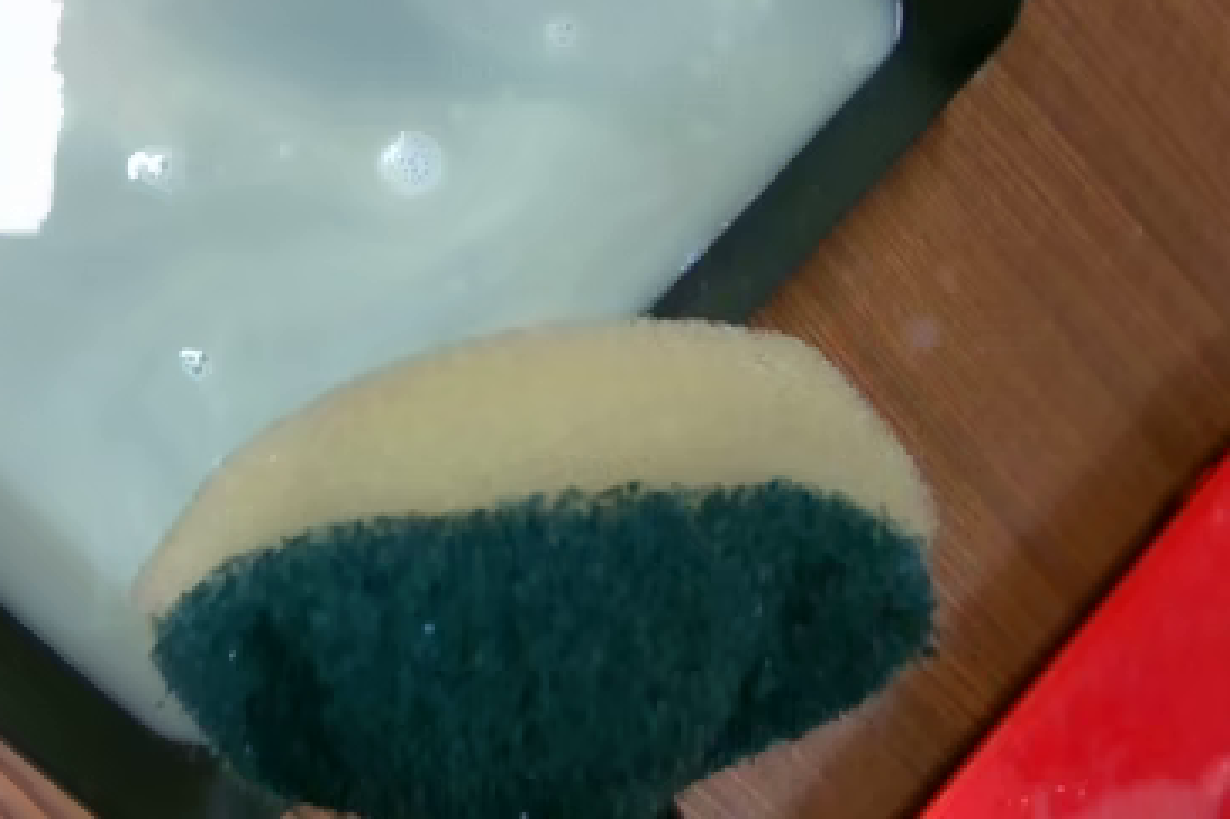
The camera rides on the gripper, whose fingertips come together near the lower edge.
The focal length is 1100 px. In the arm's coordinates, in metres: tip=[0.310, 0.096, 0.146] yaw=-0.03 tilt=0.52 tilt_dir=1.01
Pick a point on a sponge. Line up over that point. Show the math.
Sponge: pixel (544, 578)
Spot straight below the gripper: (351, 559)
Offset right in the picture ≈ -0.009 m (as if seen from straight overhead; perspective puts the point's pixel right of the landing spot)
Offset up in the picture ≈ 0.025 m
Picture right, in the arm's axes = (cos(yaw), sin(yaw)) = (cos(-0.03), sin(-0.03)) = (1.000, -0.030)
Picture up, in the arm's axes = (-sin(yaw), cos(yaw)) = (0.030, 1.000)
Move = offset right × picture right + offset up × picture up = -0.009 × (1.000, -0.030) + 0.025 × (0.030, 1.000) = (-0.008, 0.025) m
New position = tip + move = (0.310, 0.096) + (-0.008, 0.025) = (0.302, 0.121) m
Length of the move = √((-0.008)² + 0.025²) = 0.026 m
Lined up before moving (within 0.02 m)? 0.026 ≥ 0.02, so no
